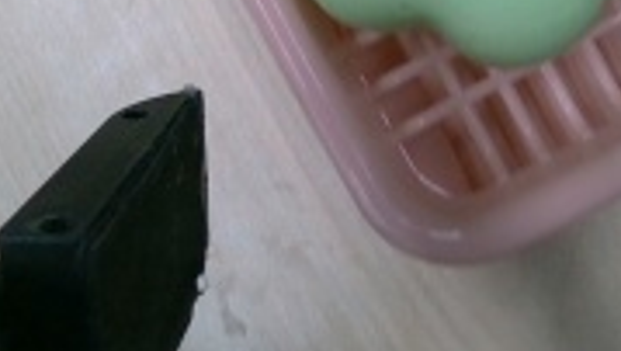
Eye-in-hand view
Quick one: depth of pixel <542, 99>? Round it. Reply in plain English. 0.14 metres.
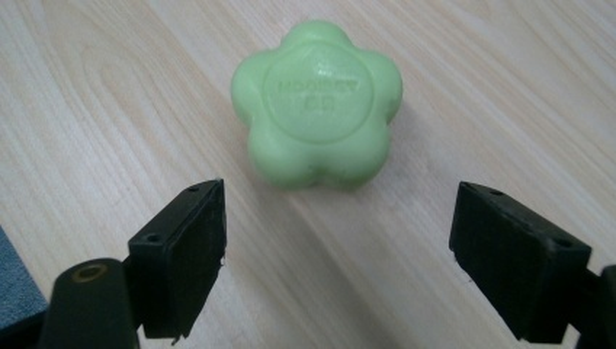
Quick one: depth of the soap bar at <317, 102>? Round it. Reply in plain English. 0.11 metres.
